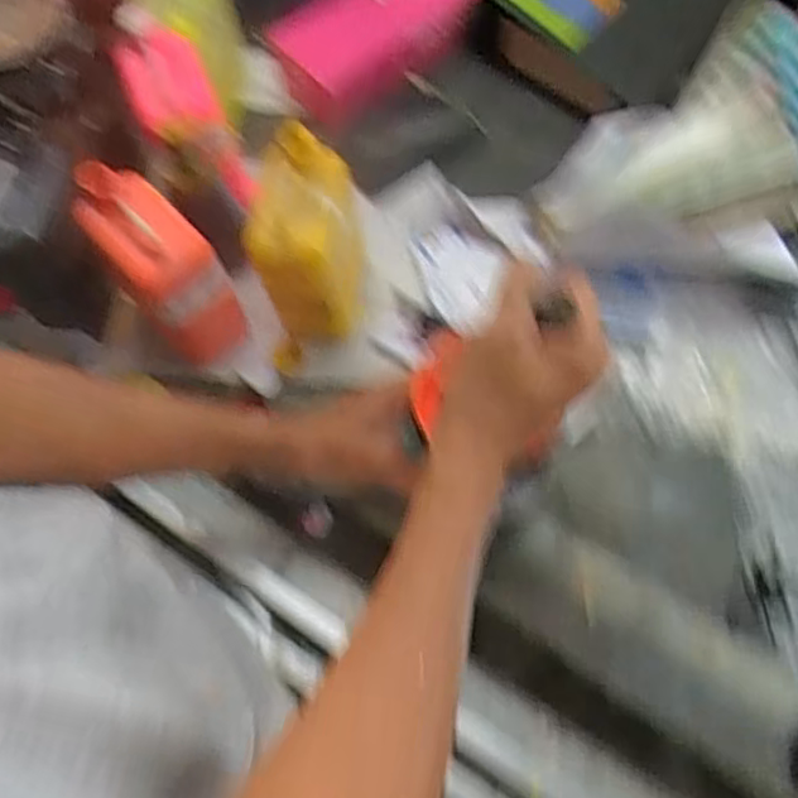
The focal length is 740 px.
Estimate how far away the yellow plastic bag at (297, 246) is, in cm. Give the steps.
Opposite edges: (284, 122), (320, 346)
Real size ≈ 18.4 cm
Size in pixels = √((320 - 284)² + (346 - 122)²) = 227 px
Depth = focal length × real size / size in pixels = 740 × 18.4 / 227 = 60.0 cm
